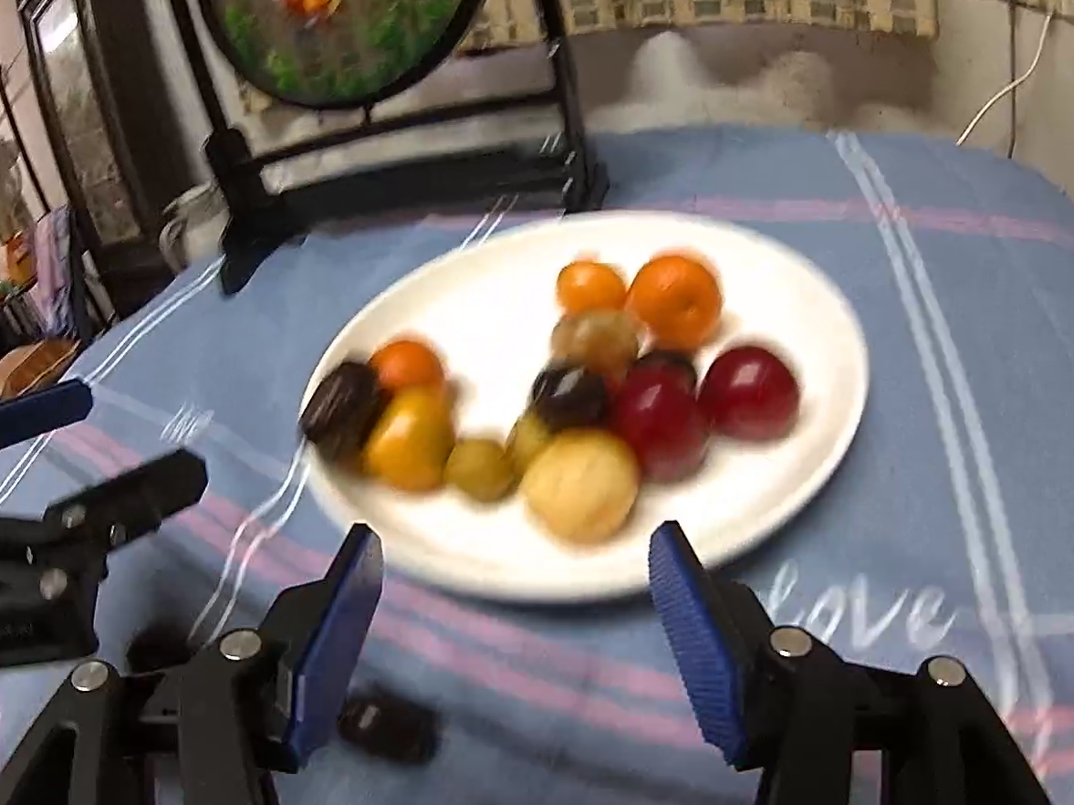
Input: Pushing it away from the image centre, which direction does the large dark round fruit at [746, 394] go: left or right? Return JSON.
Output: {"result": "right"}
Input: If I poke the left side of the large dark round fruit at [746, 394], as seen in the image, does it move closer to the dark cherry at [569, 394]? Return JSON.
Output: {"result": "no"}
